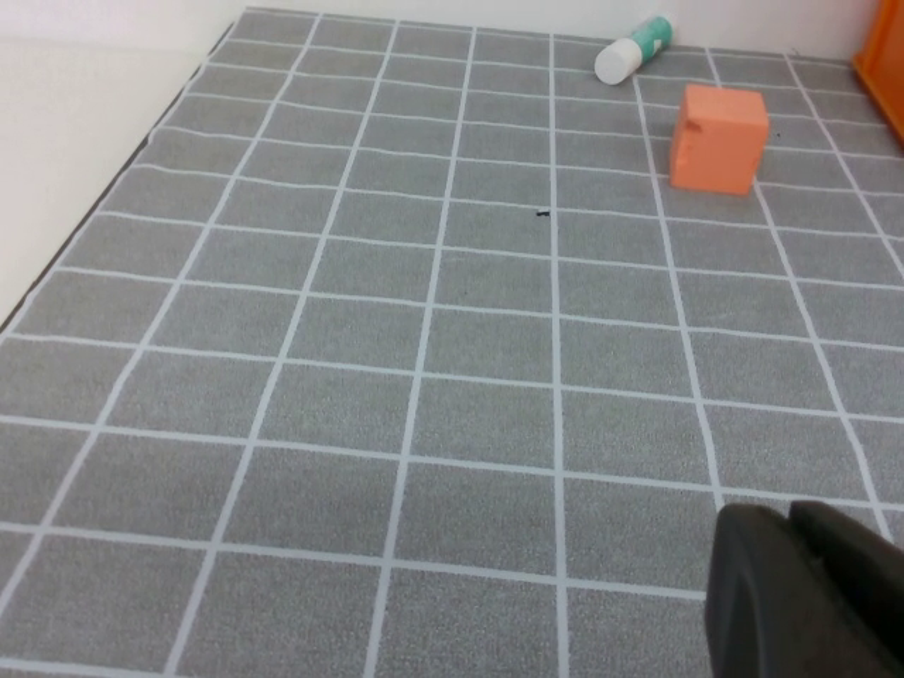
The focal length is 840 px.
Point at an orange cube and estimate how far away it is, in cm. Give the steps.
Position in the image: (721, 137)
Endpoints: (713, 190), (725, 89)
Span in pixels = sqrt((725 - 713)^2 + (190 - 89)^2) = 102 px
True span: about 4.8 cm
Depth = focal length * true span / span in pixels = 840 * 4.8 / 102 = 39.5 cm
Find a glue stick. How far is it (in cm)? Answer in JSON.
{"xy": [629, 52], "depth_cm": 50.0}
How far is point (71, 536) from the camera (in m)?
0.248
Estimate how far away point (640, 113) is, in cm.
47.9
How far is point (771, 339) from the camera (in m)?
0.330
